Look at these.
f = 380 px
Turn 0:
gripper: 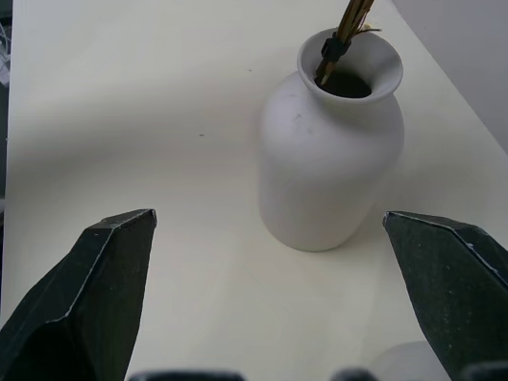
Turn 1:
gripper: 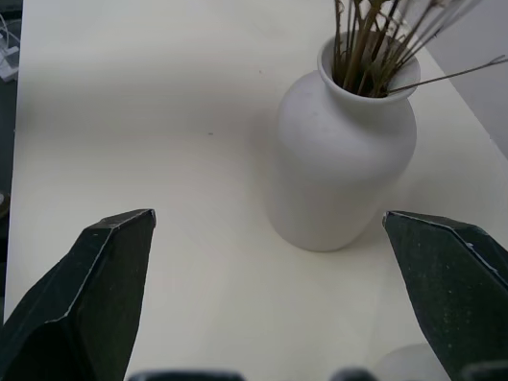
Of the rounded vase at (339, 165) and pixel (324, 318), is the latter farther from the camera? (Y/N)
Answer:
Y.
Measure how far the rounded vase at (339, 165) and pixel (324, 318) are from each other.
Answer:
Roughly 11.8 cm.
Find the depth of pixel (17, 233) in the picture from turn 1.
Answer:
Roughly 27.1 cm.
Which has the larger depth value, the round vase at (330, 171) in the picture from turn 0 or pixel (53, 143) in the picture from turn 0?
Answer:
Pixel (53, 143) in the picture from turn 0.
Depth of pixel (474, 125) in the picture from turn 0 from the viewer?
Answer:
Roughly 35.2 cm.
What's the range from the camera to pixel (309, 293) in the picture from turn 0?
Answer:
Roughly 26.9 cm.
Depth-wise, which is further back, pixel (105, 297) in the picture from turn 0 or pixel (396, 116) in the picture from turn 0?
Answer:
Pixel (396, 116) in the picture from turn 0.
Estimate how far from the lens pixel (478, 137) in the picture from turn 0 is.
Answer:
Roughly 34.5 cm.
